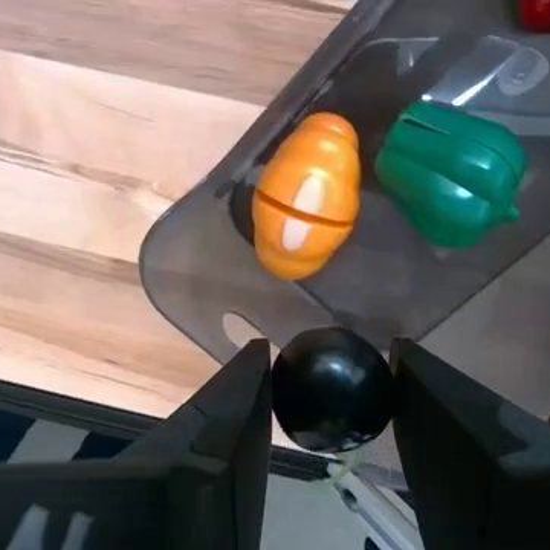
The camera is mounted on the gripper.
Input: Is the orange fruit at pixel (309, 190) found to the left or right of the green pepper at pixel (448, 170) in this wrist-cam image?
Output: Left
Input: I need the green pepper at pixel (448, 170) at the glossy dark round fruit at pixel (329, 384). Do I move it left or right in the picture?
Output: Left
Input: To reach where the glossy dark round fruit at pixel (329, 384) sits, must the orange fruit at pixel (309, 190) move closer to the camera or farther from the camera?
Output: Closer
Input: So to get the green pepper at pixel (448, 170) to the glossy dark round fruit at pixel (329, 384), are we moving it closer to the camera or farther from the camera?
Output: Closer
